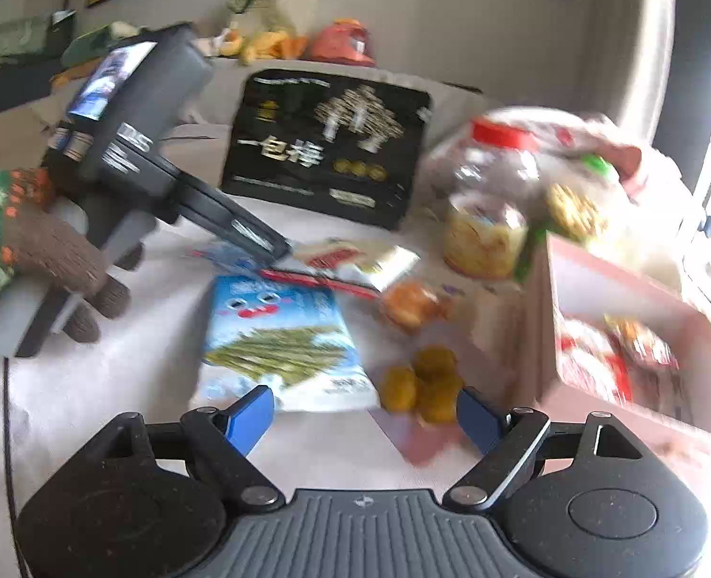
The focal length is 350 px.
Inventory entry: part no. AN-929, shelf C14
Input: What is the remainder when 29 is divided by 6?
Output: The remainder is 5, because 6 times 4 is 24 and 29 minus 24 is 5.
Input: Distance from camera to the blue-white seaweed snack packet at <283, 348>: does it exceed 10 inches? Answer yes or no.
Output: No.
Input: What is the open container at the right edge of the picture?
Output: A pink box
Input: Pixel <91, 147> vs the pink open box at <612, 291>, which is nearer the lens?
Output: Pixel <91, 147>.
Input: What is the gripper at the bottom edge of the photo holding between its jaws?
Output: Nothing
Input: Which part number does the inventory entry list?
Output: AN-929
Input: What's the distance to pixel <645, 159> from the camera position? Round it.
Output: 11 inches.
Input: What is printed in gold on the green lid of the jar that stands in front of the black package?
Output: No jar stands in front of the black package; the jars are to the right of it, and one has a red lid.
